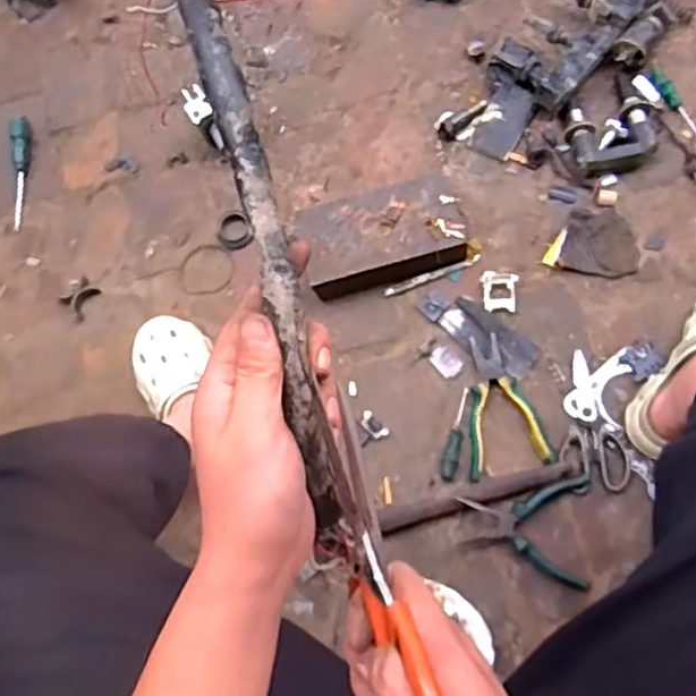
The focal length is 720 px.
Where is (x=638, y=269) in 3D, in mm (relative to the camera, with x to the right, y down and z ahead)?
(390, -106, 945)

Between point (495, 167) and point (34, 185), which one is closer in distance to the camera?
point (495, 167)

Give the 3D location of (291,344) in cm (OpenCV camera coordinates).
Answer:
(-2.6, -0.2, 34.0)

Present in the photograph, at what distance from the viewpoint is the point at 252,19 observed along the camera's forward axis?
1.157m

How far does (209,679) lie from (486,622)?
637mm

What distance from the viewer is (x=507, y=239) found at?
1.004 meters

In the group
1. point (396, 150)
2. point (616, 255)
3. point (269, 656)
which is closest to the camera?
point (269, 656)

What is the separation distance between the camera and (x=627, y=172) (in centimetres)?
97.9

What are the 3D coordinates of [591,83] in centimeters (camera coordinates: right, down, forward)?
(35.8, -39.0, 102.1)

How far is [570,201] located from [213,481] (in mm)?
794

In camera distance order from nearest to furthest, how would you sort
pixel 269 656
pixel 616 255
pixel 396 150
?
pixel 269 656, pixel 616 255, pixel 396 150

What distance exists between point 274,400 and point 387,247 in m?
0.658

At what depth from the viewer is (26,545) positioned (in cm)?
58.2

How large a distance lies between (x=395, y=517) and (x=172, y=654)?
1.957ft

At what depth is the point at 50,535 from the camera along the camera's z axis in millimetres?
599

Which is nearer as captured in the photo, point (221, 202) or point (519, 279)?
point (519, 279)

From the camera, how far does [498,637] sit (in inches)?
35.11

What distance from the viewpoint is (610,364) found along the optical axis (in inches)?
36.57

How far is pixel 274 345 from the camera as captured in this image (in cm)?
33.8

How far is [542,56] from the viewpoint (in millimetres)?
1045

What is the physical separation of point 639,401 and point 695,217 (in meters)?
0.272

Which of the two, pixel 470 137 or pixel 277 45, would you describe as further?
pixel 277 45

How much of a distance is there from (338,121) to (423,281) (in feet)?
0.959
